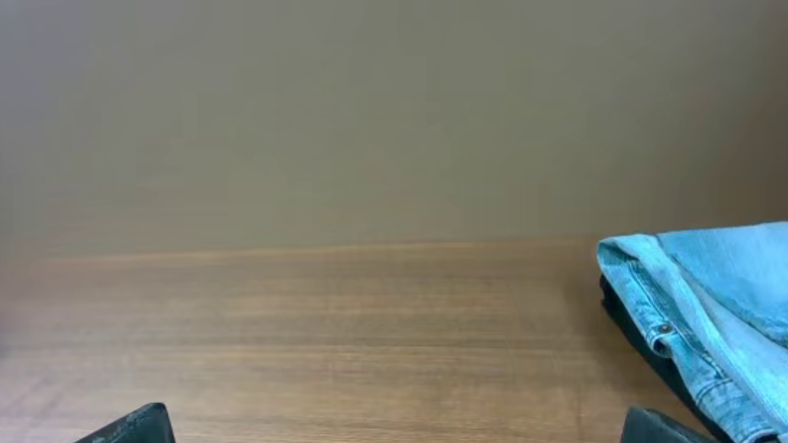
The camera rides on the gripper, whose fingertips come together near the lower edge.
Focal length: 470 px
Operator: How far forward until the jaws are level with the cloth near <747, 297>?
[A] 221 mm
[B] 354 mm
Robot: [A] 221 mm
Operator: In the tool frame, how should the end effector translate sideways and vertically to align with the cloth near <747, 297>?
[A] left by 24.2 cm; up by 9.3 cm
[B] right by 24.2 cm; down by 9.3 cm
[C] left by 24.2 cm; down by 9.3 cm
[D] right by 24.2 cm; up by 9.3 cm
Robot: [B] right by 24.2 cm; down by 9.3 cm
